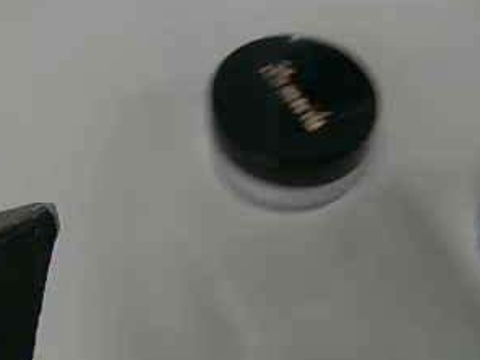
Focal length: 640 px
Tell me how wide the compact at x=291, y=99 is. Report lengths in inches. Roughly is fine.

2 in

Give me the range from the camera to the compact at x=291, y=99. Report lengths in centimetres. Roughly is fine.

20 cm

